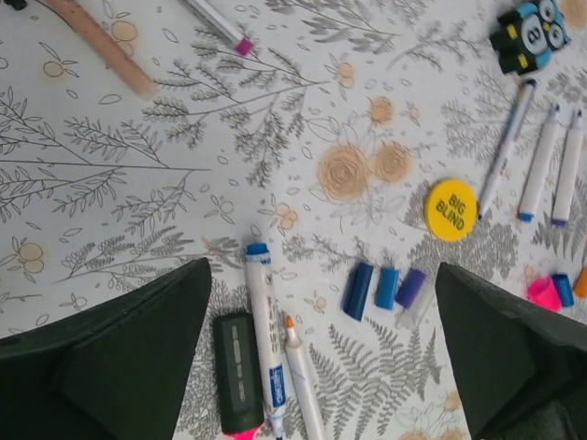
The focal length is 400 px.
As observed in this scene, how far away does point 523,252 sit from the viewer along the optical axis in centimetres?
35.0

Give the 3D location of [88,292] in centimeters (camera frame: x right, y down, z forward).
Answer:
(-11.5, 4.1, 23.5)

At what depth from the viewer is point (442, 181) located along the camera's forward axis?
1.024 ft

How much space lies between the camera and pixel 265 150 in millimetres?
264

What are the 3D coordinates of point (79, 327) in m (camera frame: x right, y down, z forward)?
(-0.045, 0.023, 0.089)

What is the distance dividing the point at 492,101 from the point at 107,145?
0.293 metres

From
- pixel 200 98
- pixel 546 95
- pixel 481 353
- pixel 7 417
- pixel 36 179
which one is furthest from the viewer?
pixel 546 95

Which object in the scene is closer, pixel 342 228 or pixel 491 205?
pixel 342 228

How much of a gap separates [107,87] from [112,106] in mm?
11

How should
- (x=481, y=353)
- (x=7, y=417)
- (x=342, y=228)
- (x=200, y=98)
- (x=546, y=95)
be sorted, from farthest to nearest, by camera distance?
1. (x=546, y=95)
2. (x=342, y=228)
3. (x=200, y=98)
4. (x=481, y=353)
5. (x=7, y=417)

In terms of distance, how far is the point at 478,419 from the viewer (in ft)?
0.346

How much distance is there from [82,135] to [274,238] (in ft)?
0.409

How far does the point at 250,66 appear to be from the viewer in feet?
0.842

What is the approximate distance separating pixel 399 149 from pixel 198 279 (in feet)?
0.675

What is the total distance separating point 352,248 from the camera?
0.952 ft

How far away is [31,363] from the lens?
2.54 inches

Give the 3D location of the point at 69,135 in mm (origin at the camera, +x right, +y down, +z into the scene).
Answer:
(-120, -45, 227)

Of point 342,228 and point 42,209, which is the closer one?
point 42,209

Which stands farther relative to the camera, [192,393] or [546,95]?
[546,95]

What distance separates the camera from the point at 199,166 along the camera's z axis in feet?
0.823

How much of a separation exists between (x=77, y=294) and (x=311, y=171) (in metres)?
0.158

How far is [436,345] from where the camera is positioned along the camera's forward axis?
323mm

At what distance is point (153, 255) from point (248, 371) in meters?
0.092
